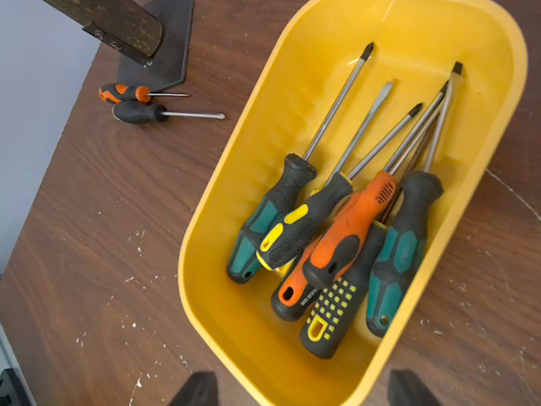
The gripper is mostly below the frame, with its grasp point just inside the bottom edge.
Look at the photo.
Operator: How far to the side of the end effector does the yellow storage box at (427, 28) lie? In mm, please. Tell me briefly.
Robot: Should be 91 mm right.
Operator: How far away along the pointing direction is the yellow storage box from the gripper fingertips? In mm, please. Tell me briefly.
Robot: Roughly 190 mm ahead of the tips.
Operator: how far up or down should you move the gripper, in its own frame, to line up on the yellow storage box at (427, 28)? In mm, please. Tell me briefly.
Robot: Shift 77 mm up.
